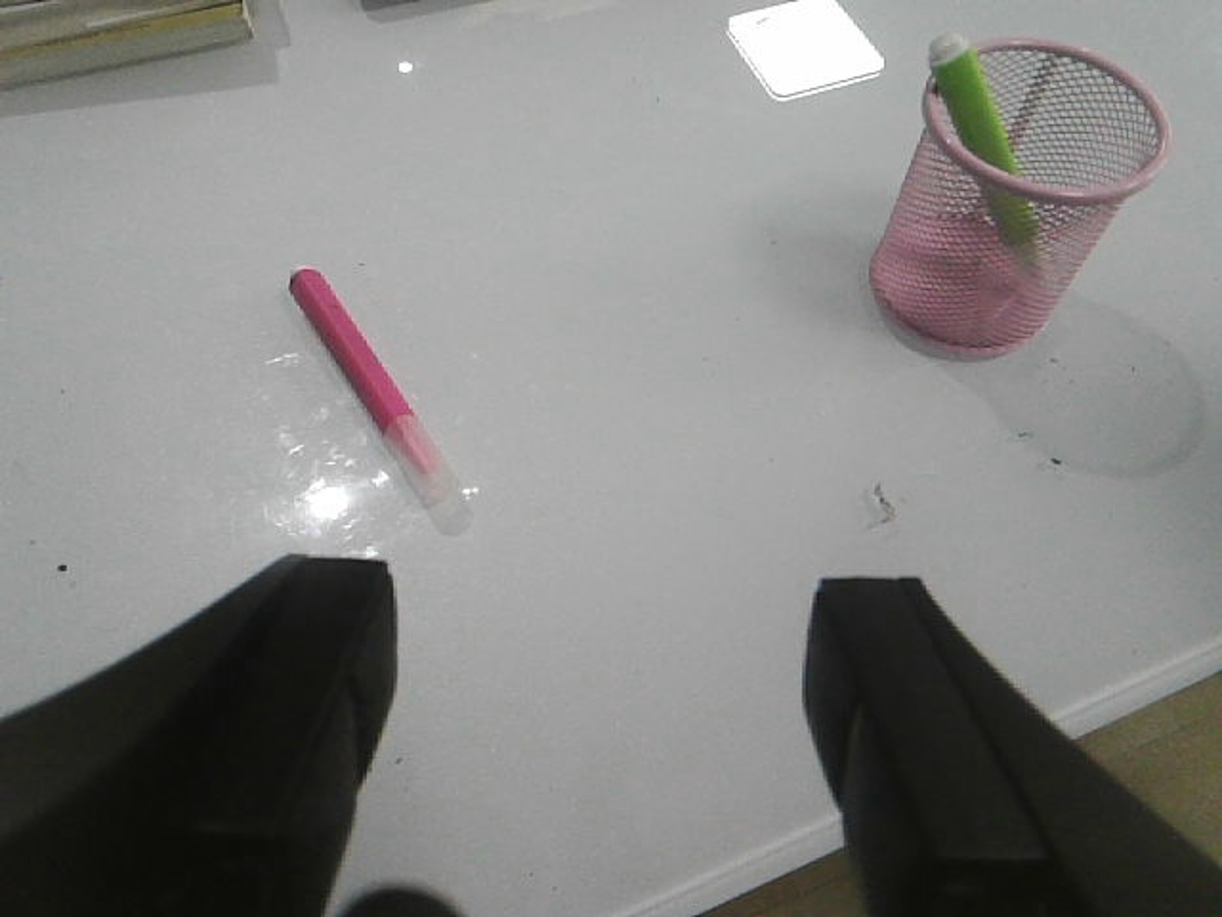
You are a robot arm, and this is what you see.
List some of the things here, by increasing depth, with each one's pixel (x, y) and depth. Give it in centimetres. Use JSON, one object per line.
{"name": "green marker", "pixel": [963, 85], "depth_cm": 34.7}
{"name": "pink marker", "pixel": [430, 476], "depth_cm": 37.5}
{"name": "pink mesh pen holder", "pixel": [1085, 136], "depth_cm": 37.8}
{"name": "white square paper", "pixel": [797, 48], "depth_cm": 52.7}

